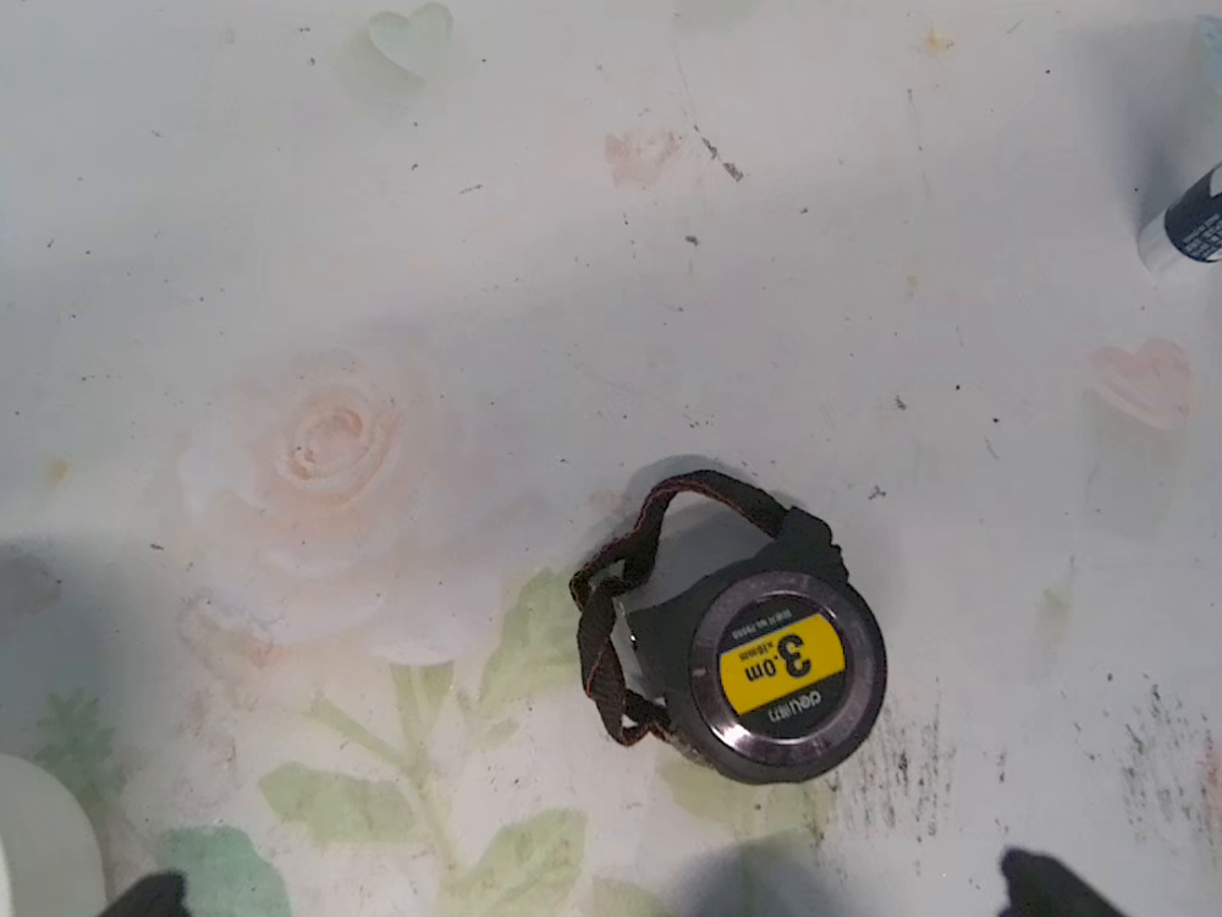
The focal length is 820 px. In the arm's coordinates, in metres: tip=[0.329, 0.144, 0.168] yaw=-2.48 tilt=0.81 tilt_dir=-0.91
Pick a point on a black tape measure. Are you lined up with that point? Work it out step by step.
Black tape measure: at (764, 648)
Spot straight below the gripper: (576, 806)
Gap right in the picture ~ 0.051 m
Gap up in the picture ~ 0.039 m
Picture right, in the arm's axes = (cos(yaw), sin(yaw)) = (cos(-2.48), sin(-2.48)) = (-0.789, -0.614)
Picture up, in the arm's axes = (-sin(yaw), cos(yaw)) = (0.614, -0.789)
Move = gap right * picture right + gap up * picture up = 0.051 * (-0.789, -0.614) + 0.039 * (0.614, -0.789) = (-0.016, -0.062) m
Goal = tip + move = (0.329, 0.144) + (-0.016, -0.062) = (0.313, 0.082) m
Distance to move = sqrt((-0.016)**2 + (-0.062)**2) = 0.064 m
Lined up (within 0.02 m)? 0.064 >= 0.02, so no
